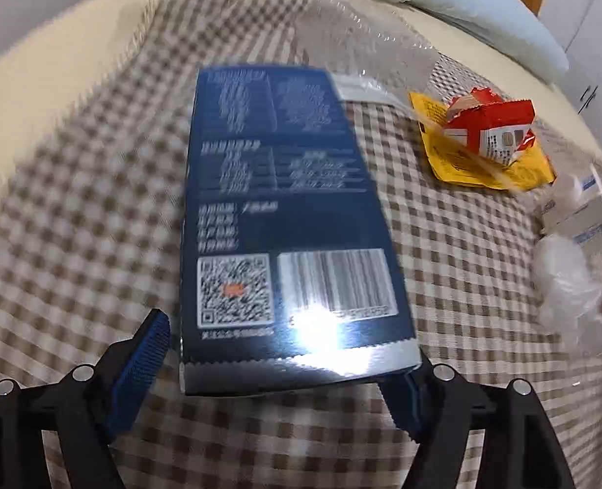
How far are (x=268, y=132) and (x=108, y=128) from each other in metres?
0.118

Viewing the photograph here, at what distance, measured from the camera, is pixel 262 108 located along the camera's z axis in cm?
11.6

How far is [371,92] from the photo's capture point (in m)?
0.234

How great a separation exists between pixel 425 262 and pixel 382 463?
0.106 m

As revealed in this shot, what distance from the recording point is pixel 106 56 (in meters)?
0.194

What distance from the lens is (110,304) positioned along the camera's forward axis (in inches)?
4.19

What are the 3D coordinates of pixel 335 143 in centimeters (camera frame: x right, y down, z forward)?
(1.4, -3.8, 11.1)

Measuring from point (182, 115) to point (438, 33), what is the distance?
758 mm

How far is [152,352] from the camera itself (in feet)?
0.286

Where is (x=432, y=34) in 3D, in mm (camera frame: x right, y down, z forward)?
(336, -493, 547)

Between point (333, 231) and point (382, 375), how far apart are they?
0.045 metres

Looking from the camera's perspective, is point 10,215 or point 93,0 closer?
point 10,215

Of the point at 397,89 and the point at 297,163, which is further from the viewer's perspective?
the point at 397,89

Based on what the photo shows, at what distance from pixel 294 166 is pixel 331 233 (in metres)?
0.028

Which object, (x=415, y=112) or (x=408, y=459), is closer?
(x=408, y=459)

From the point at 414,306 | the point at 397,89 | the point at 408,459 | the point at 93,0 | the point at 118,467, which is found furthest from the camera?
the point at 93,0

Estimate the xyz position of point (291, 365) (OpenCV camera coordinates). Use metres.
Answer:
(-0.002, 0.031, 0.072)

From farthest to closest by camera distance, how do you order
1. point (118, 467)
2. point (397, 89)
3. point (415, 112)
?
1. point (397, 89)
2. point (415, 112)
3. point (118, 467)

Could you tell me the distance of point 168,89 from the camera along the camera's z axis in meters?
0.178

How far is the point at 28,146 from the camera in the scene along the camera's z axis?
12.9 centimetres

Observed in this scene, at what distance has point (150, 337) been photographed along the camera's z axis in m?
0.087

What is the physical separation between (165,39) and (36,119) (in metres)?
0.129

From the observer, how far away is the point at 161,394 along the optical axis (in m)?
0.097
